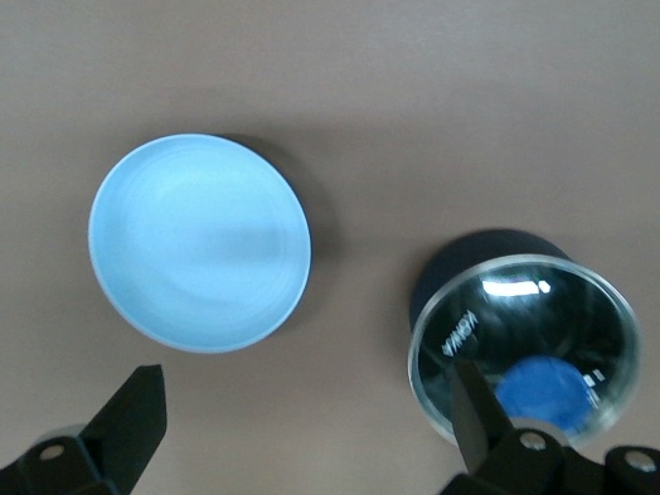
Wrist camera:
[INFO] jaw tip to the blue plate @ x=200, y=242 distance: 30.8 centimeters
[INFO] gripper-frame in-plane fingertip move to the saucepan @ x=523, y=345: Right by 14.7 centimeters and down by 7.3 centimeters
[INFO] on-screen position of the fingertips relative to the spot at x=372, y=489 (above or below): Above
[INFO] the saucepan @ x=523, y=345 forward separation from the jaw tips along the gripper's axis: 18.4 centimeters
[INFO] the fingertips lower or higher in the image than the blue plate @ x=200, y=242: Lower
